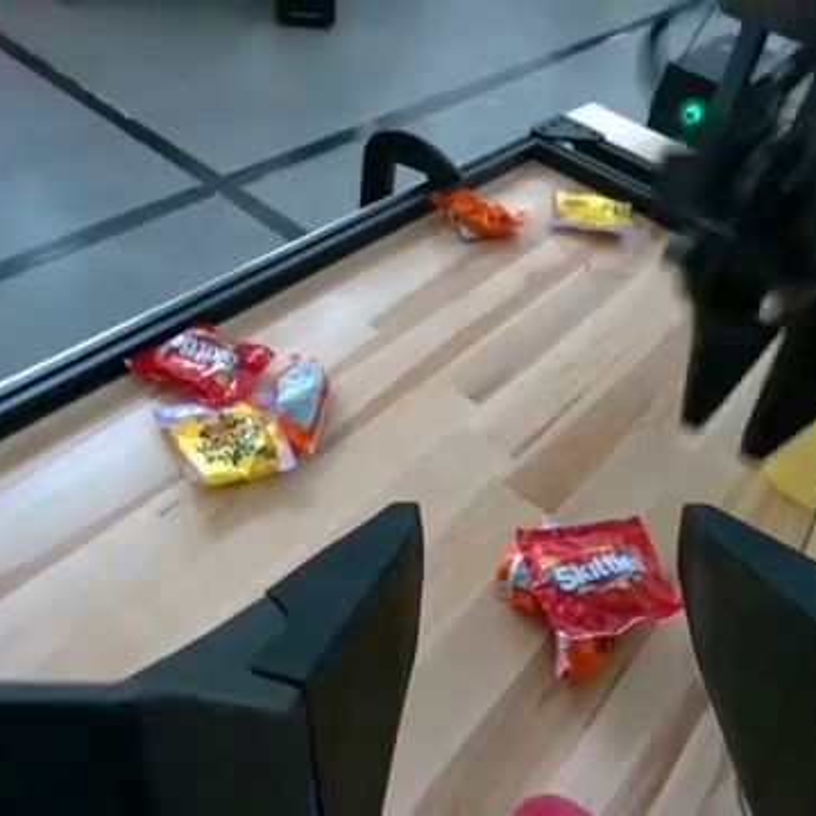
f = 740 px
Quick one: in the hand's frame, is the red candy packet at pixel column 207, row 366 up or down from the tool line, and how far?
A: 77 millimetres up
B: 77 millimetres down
B

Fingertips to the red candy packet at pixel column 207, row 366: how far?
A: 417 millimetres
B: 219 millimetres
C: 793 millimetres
A

